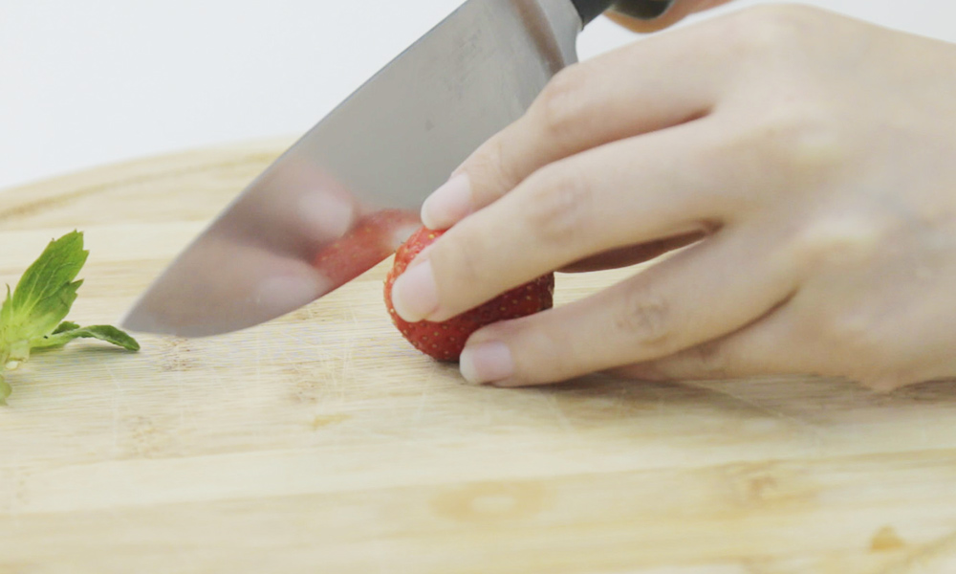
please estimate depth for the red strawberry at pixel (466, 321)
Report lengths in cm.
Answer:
29.7 centimeters
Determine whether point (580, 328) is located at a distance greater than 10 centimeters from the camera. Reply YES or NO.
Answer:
YES
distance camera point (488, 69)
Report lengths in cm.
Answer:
31.4 centimeters
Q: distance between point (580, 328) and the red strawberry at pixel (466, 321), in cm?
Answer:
2.6 centimeters
